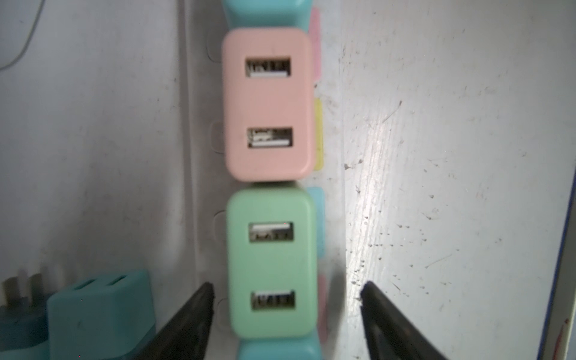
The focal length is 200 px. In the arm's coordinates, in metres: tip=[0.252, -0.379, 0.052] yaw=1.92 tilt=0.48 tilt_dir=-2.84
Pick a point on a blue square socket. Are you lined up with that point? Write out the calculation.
Blue square socket: pixel (291, 348)
Spot straight below the gripper: (285, 292)
Gap right in the picture ≈ 0.000 m
Gap up in the picture ≈ 0.004 m
Picture right, in the arm's axes = (cos(yaw), sin(yaw)) = (cos(1.92), sin(1.92)) = (-0.342, 0.940)
Picture up, in the arm's axes = (-sin(yaw), cos(yaw)) = (-0.940, -0.342)
Move = gap right × picture right + gap up × picture up = 0.000 × (-0.342, 0.940) + 0.004 × (-0.940, -0.342) = (-0.004, -0.001) m
New position = tip + move = (0.252, -0.379) + (-0.004, -0.001) = (0.248, -0.380) m
Length of the move = √((-0.004)² + (-0.001)²) = 0.004 m
Lined up (within 0.02 m)? 0.004 < 0.02, so yes
